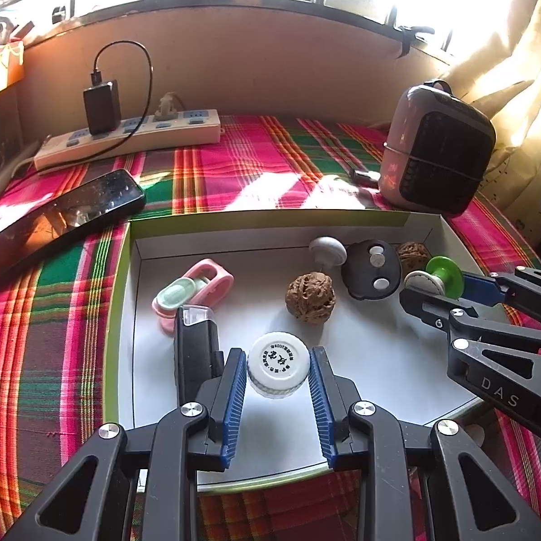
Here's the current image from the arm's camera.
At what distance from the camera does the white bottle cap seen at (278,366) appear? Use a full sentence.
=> The camera is separated from the white bottle cap seen at (278,366) by 110 millimeters.
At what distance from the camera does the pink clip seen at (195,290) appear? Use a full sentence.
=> The camera is separated from the pink clip seen at (195,290) by 141 millimeters.
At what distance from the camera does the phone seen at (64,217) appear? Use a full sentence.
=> The camera is separated from the phone seen at (64,217) by 181 millimeters.
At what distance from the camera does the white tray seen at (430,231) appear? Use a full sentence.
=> The camera is separated from the white tray seen at (430,231) by 216 millimeters.
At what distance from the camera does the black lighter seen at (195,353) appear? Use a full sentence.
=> The camera is separated from the black lighter seen at (195,353) by 116 millimeters.
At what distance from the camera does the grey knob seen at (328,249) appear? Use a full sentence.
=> The camera is separated from the grey knob seen at (328,249) by 173 millimeters.
